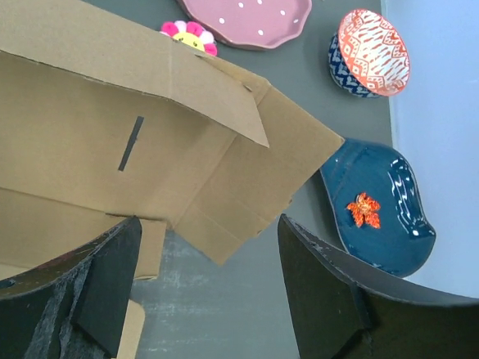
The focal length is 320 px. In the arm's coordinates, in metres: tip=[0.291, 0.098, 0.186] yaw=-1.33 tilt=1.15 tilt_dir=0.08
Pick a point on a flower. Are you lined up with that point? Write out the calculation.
Flower: at (190, 33)
Spot straight below the gripper: (146, 242)
Offset right in the picture ≈ 0.028 m
Offset up in the picture ≈ 0.220 m
Picture right, in the arm's axes = (cos(yaw), sin(yaw)) = (cos(-1.33), sin(-1.33)) = (0.238, -0.971)
Picture up, in the arm's axes = (-sin(yaw), cos(yaw)) = (0.971, 0.238)
Move = offset right · picture right + offset up · picture up = 0.028 · (0.238, -0.971) + 0.220 · (0.971, 0.238) = (0.220, 0.025) m
Target = tip + move = (0.291, 0.098) + (0.220, 0.025) = (0.511, 0.123) m
Length of the move = √(0.220² + 0.025²) = 0.221 m
Lined up (within 0.02 m)? 0.221 ≥ 0.02, so no
